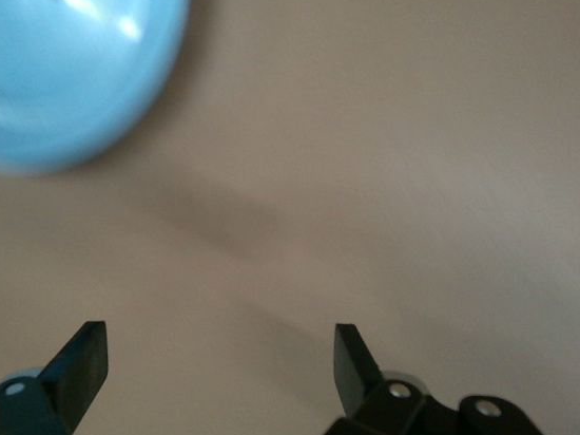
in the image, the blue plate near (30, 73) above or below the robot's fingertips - above
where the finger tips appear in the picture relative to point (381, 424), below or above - above
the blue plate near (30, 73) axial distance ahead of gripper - 8.0cm
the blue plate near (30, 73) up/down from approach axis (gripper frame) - 12.5cm up
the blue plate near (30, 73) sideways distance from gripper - 11.4cm left
